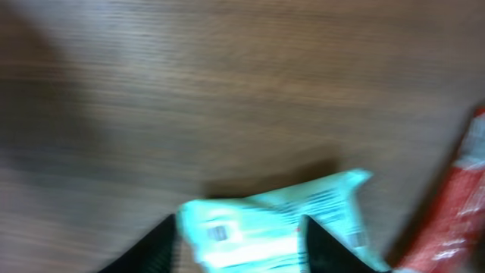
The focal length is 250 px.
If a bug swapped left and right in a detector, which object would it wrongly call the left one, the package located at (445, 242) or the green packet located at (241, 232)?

the package

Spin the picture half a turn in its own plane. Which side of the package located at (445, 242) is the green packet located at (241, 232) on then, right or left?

right

